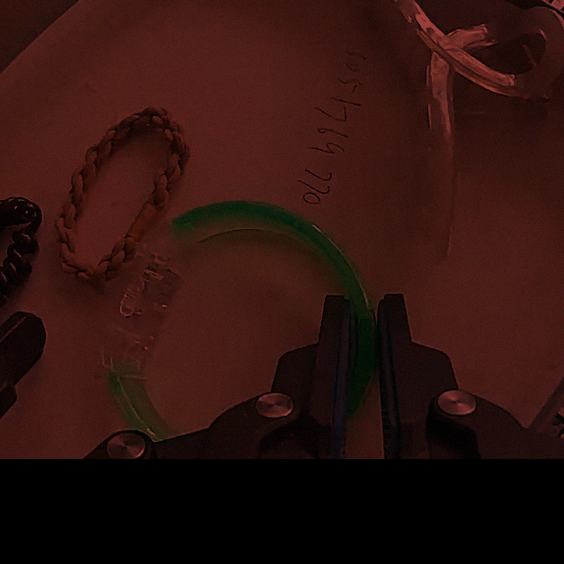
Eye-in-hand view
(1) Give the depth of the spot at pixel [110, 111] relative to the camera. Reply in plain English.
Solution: 17.0 centimeters, roughly.
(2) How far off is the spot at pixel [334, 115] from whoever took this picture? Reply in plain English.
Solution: Its depth is about 15.1 centimeters.
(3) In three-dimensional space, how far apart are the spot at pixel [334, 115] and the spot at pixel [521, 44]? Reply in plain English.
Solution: Close to 6.3 centimeters.
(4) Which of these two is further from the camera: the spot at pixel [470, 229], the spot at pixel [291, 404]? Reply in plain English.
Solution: the spot at pixel [470, 229]
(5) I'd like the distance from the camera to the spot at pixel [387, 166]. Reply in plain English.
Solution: Roughly 14.2 centimeters from the viewpoint.
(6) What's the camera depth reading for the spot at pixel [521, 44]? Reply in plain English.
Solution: About 12.0 centimeters from the camera.
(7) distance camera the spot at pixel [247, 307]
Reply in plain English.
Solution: Roughly 13.6 centimeters.
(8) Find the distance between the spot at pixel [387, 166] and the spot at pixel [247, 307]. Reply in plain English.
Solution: They're about 5.9 centimeters apart.
